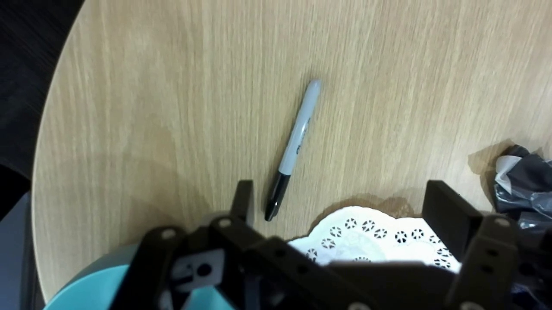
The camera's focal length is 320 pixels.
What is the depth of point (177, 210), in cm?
28.9
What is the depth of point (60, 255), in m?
0.29
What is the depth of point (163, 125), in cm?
26.2
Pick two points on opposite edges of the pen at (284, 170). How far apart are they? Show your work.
Physical size ≈ 13.4 cm
Endpoints: (267, 221), (316, 79)
Size in the image = √((316 - 267)² + (221 - 79)²) = 150 px
